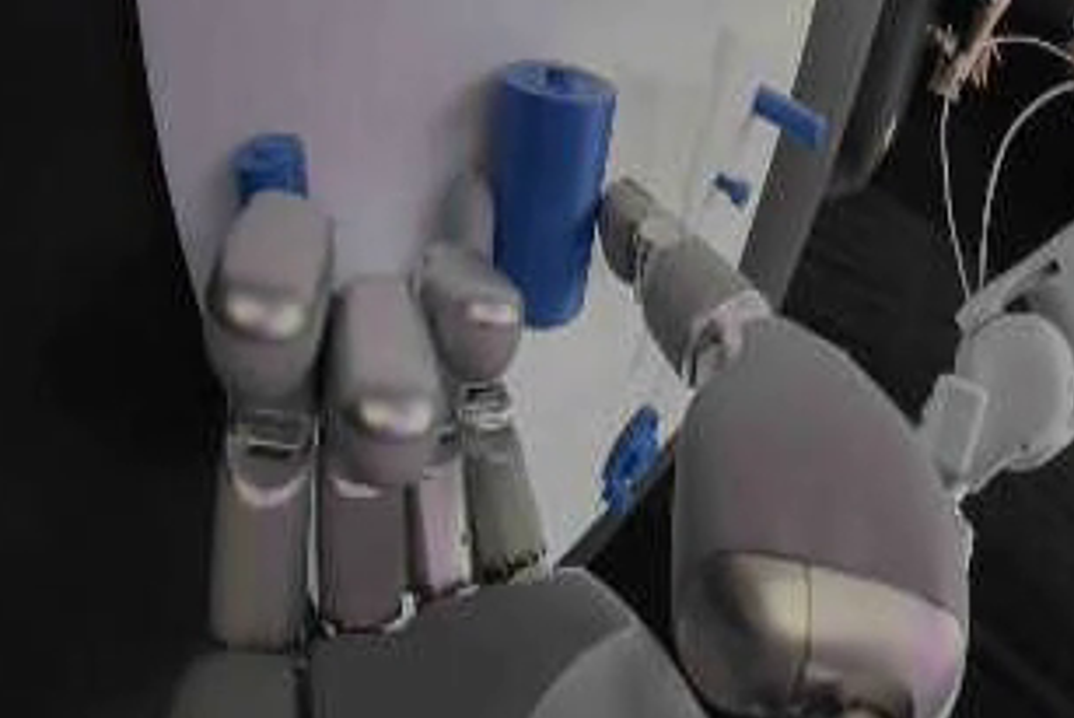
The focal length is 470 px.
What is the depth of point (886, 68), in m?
1.132
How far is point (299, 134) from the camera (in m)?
0.093
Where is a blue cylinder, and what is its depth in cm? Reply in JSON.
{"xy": [547, 120], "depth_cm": 11.9}
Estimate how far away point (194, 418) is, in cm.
10.3
